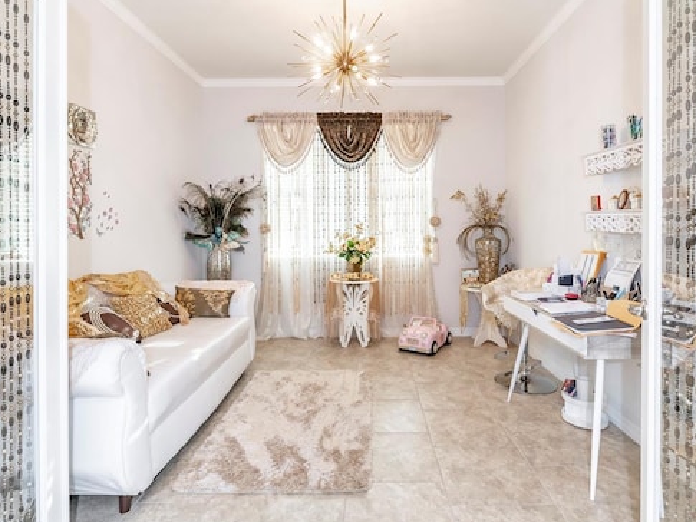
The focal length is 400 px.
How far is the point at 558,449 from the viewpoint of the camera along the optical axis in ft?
7.13

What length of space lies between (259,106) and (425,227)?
231 cm

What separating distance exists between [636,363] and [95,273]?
11.4 feet

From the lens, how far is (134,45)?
326 cm

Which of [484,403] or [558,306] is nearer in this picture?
[558,306]

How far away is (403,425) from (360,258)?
186cm

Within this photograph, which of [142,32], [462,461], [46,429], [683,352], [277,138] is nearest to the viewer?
[683,352]

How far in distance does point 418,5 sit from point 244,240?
289 cm

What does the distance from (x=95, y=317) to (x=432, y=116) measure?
3.62m

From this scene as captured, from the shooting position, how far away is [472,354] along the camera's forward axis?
3833mm

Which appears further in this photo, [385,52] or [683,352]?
[385,52]

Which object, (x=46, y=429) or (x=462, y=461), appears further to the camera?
(x=462, y=461)

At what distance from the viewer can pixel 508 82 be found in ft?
13.8

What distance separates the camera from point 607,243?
2459 mm

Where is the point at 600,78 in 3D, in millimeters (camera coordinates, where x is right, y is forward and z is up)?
(1653, 2492, 1196)

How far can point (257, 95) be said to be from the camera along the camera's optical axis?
4.48 metres

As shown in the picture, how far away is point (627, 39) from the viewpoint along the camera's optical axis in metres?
2.21

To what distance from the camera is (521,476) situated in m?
1.94

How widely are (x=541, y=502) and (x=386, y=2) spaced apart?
321cm

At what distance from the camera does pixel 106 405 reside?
1702 millimetres

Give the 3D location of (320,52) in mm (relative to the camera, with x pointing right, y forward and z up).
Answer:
(-233, 3491, 1849)

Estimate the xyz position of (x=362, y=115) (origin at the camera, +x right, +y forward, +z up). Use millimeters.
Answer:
(166, 4317, 1598)

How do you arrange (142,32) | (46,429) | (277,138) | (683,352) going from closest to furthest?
(683,352)
(46,429)
(142,32)
(277,138)
